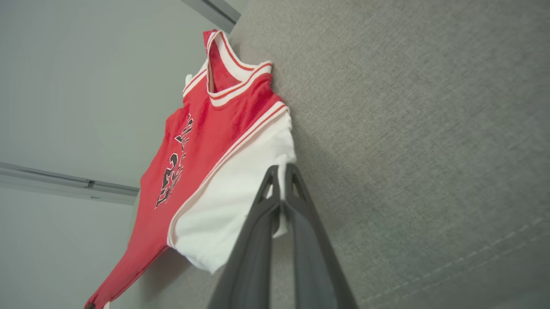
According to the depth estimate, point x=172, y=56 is 74.6 cm from the camera.
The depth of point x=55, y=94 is 72.0 cm.
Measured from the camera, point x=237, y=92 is 23.6 cm away.
